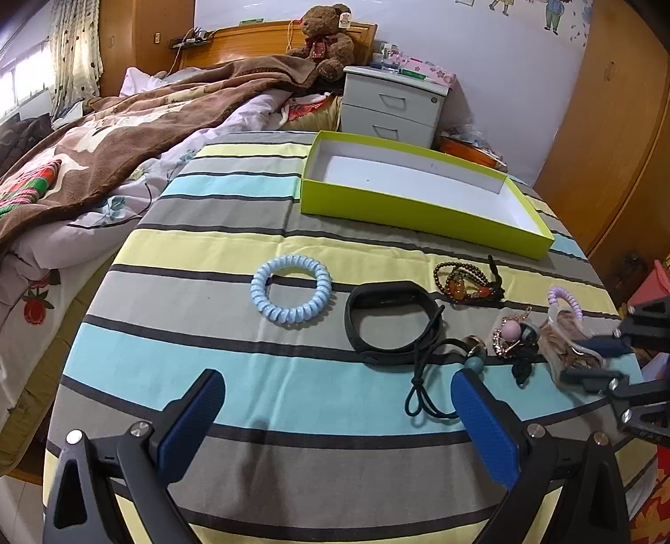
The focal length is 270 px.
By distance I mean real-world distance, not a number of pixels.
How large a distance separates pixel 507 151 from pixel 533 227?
1.284m

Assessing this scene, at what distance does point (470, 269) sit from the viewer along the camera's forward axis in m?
0.211

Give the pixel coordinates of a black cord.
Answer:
[429,377]

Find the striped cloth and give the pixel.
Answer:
[234,342]

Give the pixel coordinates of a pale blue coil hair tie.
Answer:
(291, 290)

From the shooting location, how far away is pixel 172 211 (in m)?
0.231

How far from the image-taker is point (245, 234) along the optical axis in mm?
216

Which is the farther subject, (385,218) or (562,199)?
(562,199)

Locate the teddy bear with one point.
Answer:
(325, 36)

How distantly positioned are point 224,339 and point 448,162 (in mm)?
346

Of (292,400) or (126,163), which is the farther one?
(126,163)

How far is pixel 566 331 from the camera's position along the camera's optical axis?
142 mm

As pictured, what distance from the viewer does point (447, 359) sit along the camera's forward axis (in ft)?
0.523

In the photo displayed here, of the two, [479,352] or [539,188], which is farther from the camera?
[539,188]

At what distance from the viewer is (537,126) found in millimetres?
988

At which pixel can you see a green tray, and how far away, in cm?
[411,209], 22.6 cm

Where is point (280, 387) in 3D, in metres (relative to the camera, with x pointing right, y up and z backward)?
(-0.030, -0.062, -0.137)

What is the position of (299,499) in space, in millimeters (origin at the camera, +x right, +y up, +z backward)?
(-17, -107, -96)

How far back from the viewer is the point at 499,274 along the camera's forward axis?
224mm

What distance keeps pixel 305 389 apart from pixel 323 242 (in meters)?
0.119

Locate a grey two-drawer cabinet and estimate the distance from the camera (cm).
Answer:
(396, 105), 88.8 cm

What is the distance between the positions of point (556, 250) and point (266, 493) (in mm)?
405

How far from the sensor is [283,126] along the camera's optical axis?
78.8 cm
